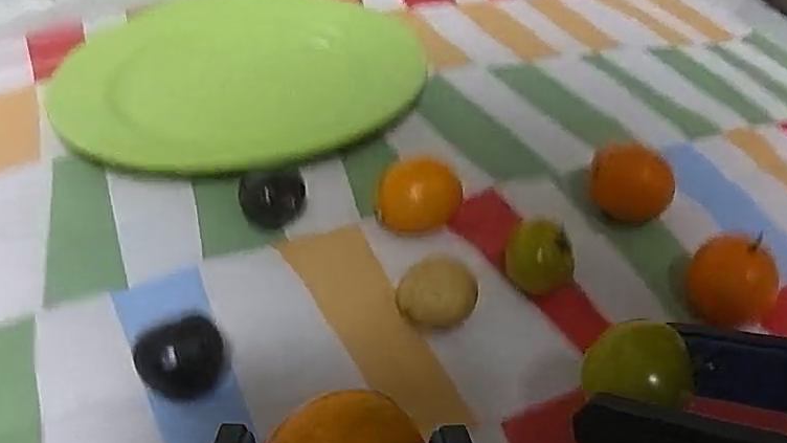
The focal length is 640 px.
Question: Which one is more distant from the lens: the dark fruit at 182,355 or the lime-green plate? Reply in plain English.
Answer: The lime-green plate, it's more distant.

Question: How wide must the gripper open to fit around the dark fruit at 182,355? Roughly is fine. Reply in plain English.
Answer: Best guess: 30 mm.

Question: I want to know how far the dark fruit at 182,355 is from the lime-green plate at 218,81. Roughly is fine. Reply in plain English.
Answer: About 218 mm, straight-line.

